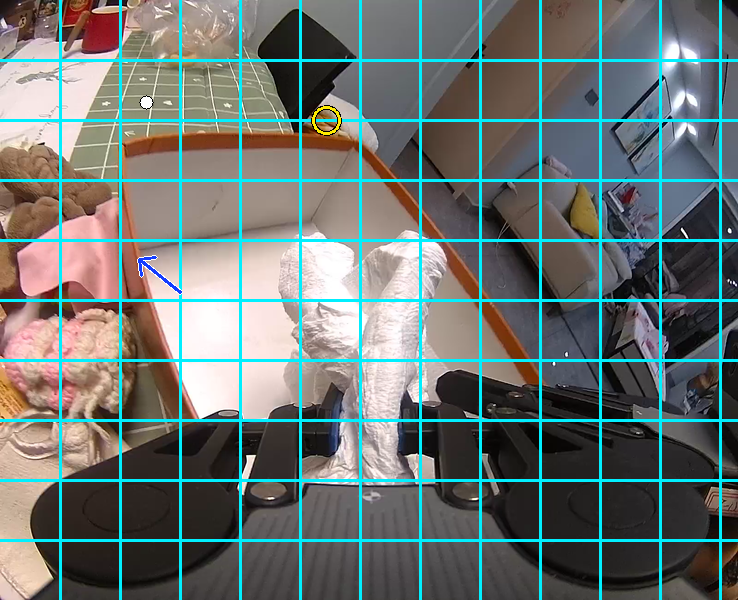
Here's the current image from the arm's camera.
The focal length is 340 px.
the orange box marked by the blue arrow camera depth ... 5.0 inches
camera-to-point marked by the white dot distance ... 13.8 inches
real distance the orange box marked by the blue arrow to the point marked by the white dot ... 16.4 inches
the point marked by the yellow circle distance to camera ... 32.9 inches
